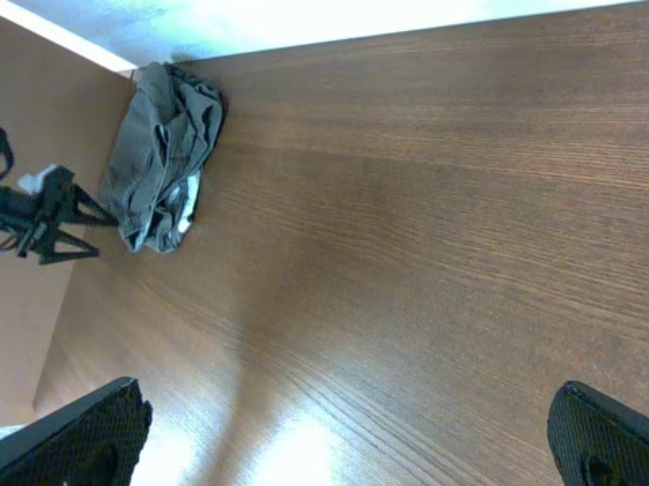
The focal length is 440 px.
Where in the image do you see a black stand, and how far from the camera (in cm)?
[0, 203], 55.7 cm

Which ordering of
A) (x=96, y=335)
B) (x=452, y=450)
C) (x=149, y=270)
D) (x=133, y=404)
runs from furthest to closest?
(x=96, y=335), (x=149, y=270), (x=452, y=450), (x=133, y=404)

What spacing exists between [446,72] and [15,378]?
1.070m

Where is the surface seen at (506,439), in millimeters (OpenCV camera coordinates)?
(140, 151, 328)

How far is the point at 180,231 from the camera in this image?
709mm

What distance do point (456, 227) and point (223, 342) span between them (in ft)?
1.149

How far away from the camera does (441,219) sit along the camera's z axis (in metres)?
0.407

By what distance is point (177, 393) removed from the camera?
25.03 inches

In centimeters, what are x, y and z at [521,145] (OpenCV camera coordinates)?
(17.0, -8.5, 36.9)

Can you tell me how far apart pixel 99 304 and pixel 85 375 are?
0.447ft

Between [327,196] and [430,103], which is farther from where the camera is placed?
[327,196]

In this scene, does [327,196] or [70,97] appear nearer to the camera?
[327,196]

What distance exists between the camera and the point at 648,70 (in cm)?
31.3

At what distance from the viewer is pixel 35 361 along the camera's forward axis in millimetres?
1002

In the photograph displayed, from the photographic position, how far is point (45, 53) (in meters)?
0.908

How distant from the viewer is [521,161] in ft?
1.200

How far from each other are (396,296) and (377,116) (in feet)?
0.669

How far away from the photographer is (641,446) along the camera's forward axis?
65 millimetres
